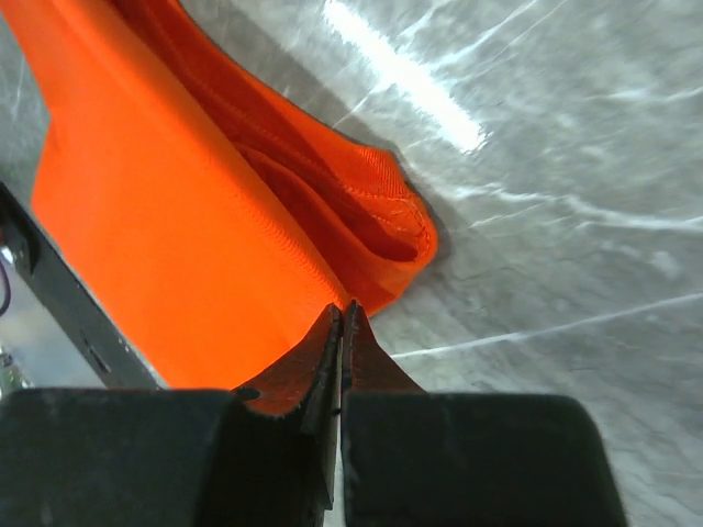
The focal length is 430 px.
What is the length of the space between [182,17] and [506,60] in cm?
15.4

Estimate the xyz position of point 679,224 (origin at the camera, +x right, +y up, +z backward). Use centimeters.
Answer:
(9.0, 1.0, -12.1)

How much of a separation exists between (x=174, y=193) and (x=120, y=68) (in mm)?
68

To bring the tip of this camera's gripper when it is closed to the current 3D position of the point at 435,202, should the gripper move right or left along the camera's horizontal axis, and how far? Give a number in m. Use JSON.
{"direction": "right", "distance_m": 0.034}

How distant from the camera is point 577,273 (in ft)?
0.468

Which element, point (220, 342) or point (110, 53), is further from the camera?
point (220, 342)

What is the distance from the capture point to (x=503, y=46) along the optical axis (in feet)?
0.425

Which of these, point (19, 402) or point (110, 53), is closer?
point (19, 402)

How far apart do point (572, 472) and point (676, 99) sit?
12.0 cm

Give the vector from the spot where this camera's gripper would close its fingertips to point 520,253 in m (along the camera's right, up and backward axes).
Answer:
(0.062, 0.021, -0.002)

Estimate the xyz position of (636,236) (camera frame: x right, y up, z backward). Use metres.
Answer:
(0.083, 0.007, -0.128)

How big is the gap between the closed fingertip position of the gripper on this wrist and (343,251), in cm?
4.2

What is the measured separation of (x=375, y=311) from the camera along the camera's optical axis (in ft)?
0.616

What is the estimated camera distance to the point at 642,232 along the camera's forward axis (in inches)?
5.00

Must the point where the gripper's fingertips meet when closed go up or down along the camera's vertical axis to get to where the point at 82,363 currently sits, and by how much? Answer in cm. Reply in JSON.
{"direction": "down", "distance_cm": 10.7}

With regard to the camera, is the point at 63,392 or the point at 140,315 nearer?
the point at 63,392

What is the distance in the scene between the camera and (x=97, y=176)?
282mm

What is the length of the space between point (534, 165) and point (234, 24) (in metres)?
0.142

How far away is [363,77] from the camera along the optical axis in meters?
0.161

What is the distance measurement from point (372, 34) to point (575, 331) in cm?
12.7

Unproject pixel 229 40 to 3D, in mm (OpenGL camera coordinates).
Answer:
(-59, 99, -192)

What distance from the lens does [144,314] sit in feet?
1.030

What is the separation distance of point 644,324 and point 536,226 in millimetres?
45

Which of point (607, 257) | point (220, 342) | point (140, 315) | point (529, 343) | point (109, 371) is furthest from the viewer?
point (109, 371)

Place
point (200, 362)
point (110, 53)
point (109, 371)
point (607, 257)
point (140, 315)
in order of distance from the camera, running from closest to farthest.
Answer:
1. point (607, 257)
2. point (110, 53)
3. point (200, 362)
4. point (140, 315)
5. point (109, 371)

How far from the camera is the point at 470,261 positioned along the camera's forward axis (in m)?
0.164

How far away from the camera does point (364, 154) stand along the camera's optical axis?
0.168 m
